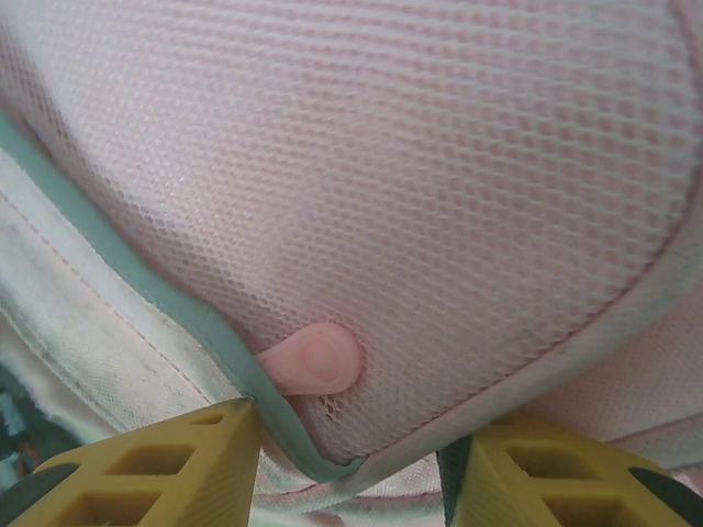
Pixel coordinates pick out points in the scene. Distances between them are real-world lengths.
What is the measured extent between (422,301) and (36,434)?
0.430 metres

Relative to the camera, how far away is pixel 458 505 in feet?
0.258

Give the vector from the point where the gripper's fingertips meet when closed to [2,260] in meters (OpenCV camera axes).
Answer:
(-0.088, -0.036, 0.012)

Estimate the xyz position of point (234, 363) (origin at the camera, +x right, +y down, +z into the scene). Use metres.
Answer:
(-0.023, 0.020, 0.083)

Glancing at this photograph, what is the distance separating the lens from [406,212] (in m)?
0.061

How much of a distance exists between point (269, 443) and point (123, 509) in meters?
0.036

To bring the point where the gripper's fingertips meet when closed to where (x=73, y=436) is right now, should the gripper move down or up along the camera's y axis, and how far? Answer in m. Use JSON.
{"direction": "down", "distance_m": 0.104}

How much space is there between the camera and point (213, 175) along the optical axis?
72mm

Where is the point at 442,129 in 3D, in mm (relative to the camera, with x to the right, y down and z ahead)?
(11, -17, 55)

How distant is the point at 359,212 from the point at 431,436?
1.61 inches

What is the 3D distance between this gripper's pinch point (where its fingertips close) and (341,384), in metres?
0.023

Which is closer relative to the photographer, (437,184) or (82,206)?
(437,184)

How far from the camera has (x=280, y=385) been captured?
8.0 cm

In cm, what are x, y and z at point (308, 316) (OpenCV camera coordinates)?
(-0.8, 1.0, 7.7)

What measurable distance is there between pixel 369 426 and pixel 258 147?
0.053 metres

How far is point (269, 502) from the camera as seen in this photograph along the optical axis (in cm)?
10.4

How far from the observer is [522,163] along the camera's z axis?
0.054 meters

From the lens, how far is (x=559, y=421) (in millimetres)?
77

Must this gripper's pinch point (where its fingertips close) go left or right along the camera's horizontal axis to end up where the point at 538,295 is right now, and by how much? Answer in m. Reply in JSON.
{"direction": "right", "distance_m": 0.025}

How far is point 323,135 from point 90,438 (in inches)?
13.86

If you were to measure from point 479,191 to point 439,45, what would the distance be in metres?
0.019

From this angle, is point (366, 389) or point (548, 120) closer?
point (548, 120)

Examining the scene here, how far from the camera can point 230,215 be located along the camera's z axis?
74 millimetres

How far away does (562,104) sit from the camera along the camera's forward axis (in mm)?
51
